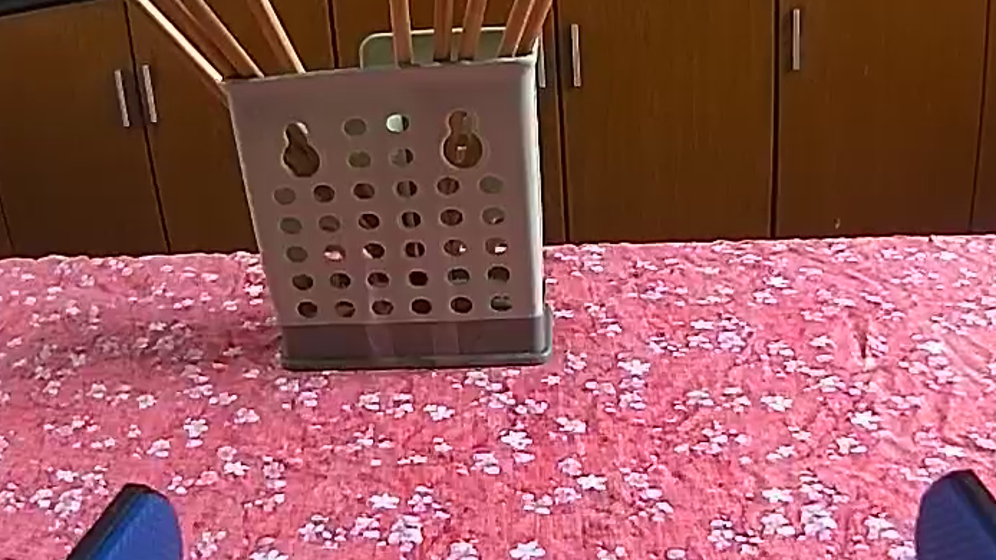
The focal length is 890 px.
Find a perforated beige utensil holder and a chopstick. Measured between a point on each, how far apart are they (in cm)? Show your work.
Perforated beige utensil holder: at (389, 184), depth ≈ 36.7 cm
Chopstick: at (468, 53), depth ≈ 34.4 cm
Gap in the image plane ≈ 6.1 cm
Depth gap = 36.7 − 34.4 = 2.3 cm
Distance = √(gap in the image plane² + depth gap²) = √(6.1² + 2.3²) = 6.5 cm
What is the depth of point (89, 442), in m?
0.349
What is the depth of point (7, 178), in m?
1.511
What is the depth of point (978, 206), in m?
1.579
